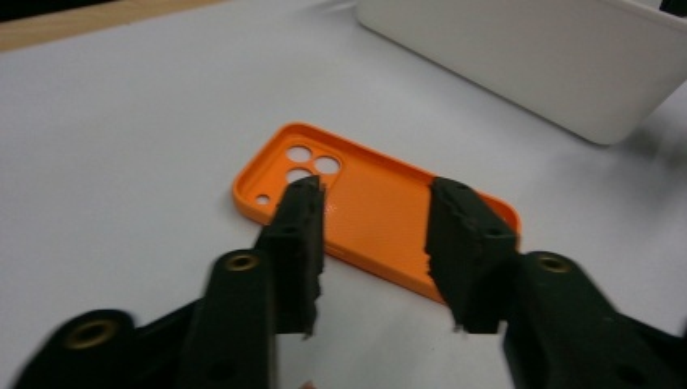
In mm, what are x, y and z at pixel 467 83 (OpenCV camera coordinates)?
(110, -99, 312)

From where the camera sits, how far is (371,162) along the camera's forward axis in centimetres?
22.2

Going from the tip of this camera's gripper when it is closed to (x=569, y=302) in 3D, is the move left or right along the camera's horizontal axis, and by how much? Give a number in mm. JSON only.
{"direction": "right", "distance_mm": 30}

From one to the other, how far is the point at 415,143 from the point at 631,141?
189 mm

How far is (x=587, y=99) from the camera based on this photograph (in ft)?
0.839

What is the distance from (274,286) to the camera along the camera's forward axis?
7.9 centimetres

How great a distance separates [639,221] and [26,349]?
33.0 cm

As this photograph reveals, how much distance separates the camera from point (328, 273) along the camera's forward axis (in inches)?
6.83

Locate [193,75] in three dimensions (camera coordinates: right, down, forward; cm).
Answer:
(-11.5, -9.2, 26.8)

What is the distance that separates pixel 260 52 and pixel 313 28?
73 mm

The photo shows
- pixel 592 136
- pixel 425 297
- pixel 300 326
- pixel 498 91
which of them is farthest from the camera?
pixel 498 91

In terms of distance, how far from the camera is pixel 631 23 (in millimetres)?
216

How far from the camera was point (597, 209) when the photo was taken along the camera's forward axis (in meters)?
0.228

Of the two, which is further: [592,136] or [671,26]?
[592,136]

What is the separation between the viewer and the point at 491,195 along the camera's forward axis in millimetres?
224

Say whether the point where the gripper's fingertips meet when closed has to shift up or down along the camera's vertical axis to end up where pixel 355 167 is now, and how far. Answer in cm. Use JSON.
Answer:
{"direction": "up", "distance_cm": 2.5}

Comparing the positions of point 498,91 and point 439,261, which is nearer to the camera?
point 439,261

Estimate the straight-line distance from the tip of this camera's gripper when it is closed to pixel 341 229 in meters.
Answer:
0.077

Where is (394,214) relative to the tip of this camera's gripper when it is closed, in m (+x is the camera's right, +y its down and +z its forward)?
(0.019, 0.004, 0.088)

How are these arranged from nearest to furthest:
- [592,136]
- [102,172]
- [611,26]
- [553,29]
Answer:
[102,172]
[611,26]
[553,29]
[592,136]

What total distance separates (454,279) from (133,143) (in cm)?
20.8

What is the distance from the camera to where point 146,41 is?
0.291 meters

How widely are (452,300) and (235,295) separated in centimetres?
5.4

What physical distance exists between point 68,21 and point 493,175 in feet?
1.332

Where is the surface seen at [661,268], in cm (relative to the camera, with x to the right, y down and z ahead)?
(18.6, 4.3, 20.4)

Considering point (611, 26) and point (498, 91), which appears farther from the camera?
point (498, 91)

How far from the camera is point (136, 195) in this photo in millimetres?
189
